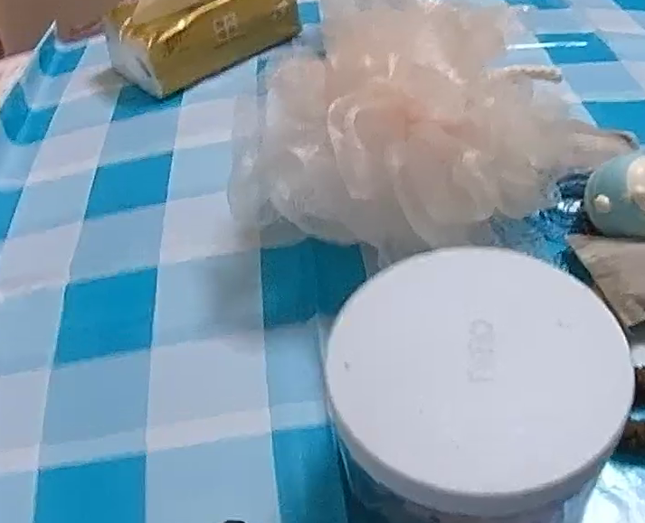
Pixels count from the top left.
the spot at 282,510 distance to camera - 9.8 inches
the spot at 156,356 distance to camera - 12.4 inches
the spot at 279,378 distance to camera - 11.7 inches
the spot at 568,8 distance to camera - 22.3 inches
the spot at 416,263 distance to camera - 9.4 inches
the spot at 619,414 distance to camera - 7.2 inches
